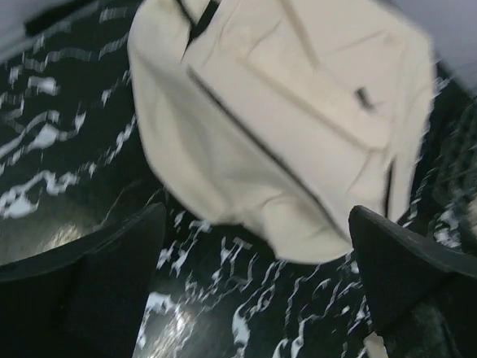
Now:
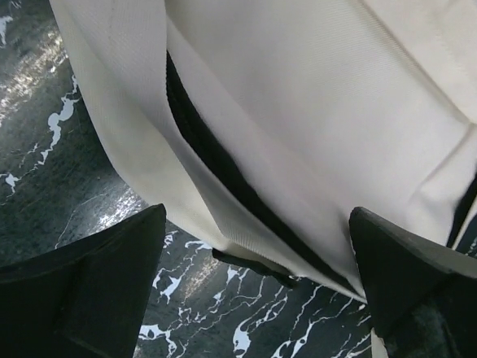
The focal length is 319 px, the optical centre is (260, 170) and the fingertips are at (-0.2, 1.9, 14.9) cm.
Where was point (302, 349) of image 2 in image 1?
[300, 353]
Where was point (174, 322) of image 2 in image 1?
[182, 297]
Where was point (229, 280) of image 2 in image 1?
[222, 262]
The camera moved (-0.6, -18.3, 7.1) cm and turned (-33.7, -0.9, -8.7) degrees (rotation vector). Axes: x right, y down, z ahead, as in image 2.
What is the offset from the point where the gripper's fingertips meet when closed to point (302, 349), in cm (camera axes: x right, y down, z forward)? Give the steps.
Same point in image 1: (300, 353)
Lens distortion: small
Without the rotation = (300, 353) rotated by (33.7, 0.9, 8.7) degrees = (288, 153)
Disparity in y = 153 − 349 = -196 px
Pixels from centre = 153 − 170 = -17 px
Depth = (focal length × move down − pixels from centre × move ahead) / disparity = (319 × (-18.3) − (-17) × 7.1) / (-196) = (-5837.7 − (-120.7)) / (-196) = -5717 / (-196) = 29.2 cm
Right of the camera ≈ 3.8 cm
Down from the camera ≈ 16.6 cm
Offset = (right, down, depth) − fingertips = (3.8, 16.6, 29.2) − (-0.2, 1.9, 14.9) = (4.0, 14.7, 14.3) cm
Is that point where the fingertips would close? no
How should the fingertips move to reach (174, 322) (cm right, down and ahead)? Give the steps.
Same point in image 1: (182, 297)
Lens distortion: small
Without the rotation = (182, 297) rotated by (33.7, 0.9, 8.7) degrees = (187, 91)
Disparity in y = 91 − 322 = -231 px
Pixels from centre = 91 − 170 = -79 px
Depth = (focal length × move down − pixels from centre × move ahead) / disparity = (319 × (-18.3) − (-79) × 7.1) / (-231) = (-5837.7 − (-560.9)) / (-231) = -5276.8 / (-231) = 22.8 cm
Right of the camera ≈ -6.3 cm
Down from the camera ≈ 11.1 cm
Offset = (right, down, depth) − fingertips = (-6.3, 11.1, 22.8) − (-0.2, 1.9, 14.9) = (-6.1, 9.2, 7.9) cm
Is that point where the fingertips would close? no
